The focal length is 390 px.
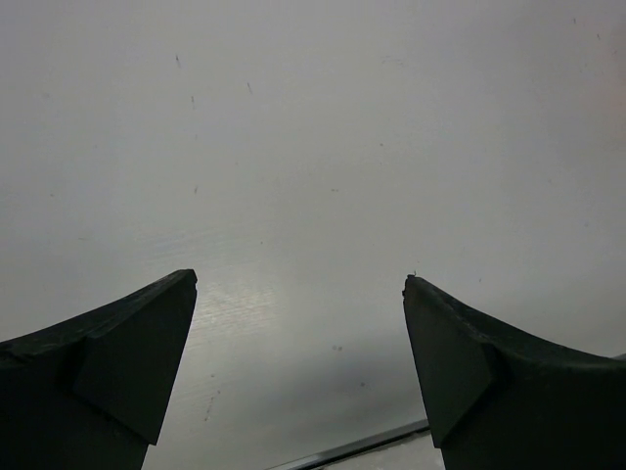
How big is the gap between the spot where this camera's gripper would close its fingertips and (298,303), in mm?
226

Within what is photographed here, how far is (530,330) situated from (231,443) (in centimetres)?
30.9

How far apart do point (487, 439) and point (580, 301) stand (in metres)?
0.402

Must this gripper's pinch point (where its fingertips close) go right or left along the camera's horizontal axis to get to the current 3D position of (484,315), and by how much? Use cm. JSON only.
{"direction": "right", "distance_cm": 5.0}

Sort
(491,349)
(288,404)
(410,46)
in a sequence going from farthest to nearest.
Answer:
(410,46), (288,404), (491,349)

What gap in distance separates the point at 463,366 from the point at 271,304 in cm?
29.1

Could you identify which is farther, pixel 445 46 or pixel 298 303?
pixel 445 46

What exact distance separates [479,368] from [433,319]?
0.030 metres

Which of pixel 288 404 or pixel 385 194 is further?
pixel 385 194

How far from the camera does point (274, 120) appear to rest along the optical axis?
41.7 cm

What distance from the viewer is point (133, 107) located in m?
0.406

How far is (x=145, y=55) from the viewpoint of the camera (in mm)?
423

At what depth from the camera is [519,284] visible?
39.6 cm

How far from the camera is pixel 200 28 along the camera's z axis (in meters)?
0.438

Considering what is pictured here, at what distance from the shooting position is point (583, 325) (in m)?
0.392

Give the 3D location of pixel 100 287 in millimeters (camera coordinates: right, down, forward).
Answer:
(-200, 46, 358)

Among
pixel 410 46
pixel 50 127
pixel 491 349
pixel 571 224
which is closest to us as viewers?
pixel 491 349

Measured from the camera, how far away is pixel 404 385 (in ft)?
1.185

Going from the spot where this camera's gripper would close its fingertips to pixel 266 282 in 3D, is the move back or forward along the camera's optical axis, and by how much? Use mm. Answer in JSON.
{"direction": "forward", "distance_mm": 224}

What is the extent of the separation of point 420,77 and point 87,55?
14.76 inches

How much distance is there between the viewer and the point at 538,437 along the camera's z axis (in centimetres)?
6.3

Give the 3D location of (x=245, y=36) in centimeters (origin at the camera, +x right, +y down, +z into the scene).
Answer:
(-7.9, -23.3, 44.1)

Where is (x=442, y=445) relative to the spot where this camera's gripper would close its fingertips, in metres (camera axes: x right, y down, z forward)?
(0.041, 0.039, -0.046)

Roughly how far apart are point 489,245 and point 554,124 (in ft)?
0.584

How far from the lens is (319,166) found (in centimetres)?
40.9

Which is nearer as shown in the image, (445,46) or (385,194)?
(385,194)

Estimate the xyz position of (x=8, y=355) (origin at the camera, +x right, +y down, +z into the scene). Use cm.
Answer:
(-5.4, 2.1, 6.8)
